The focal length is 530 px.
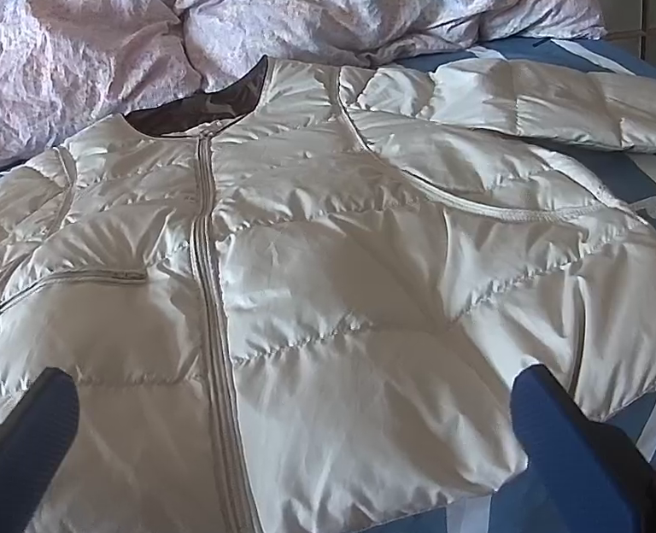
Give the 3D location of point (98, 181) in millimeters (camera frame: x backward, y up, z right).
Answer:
(-488, 84, -231)

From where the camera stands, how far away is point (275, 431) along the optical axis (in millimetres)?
235

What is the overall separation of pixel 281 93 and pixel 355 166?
225 millimetres

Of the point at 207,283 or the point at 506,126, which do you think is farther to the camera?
the point at 506,126

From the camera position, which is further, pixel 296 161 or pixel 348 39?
pixel 348 39

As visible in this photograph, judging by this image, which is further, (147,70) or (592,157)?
(147,70)

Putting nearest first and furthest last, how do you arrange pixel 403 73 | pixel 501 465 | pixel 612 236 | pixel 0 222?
pixel 501 465
pixel 612 236
pixel 0 222
pixel 403 73

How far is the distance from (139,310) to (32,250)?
0.129m

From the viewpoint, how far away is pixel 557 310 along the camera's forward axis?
0.790 feet

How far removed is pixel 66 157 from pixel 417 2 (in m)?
0.482

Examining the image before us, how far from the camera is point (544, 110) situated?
0.400m

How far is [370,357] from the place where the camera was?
252mm

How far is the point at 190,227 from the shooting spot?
0.351 meters

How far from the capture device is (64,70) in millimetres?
575

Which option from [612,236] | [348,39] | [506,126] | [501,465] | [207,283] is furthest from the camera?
[348,39]

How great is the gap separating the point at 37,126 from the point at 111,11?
0.604 feet

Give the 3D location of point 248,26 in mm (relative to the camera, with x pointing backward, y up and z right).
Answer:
(-600, 298, -96)

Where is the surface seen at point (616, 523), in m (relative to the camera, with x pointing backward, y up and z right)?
(-0.067, -0.042, 0.046)

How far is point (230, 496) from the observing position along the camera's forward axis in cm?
22.4

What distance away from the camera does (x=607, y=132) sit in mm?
382

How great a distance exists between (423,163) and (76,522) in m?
0.326

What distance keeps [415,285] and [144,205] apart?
0.219 meters

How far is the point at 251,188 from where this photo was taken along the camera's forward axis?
0.387 metres
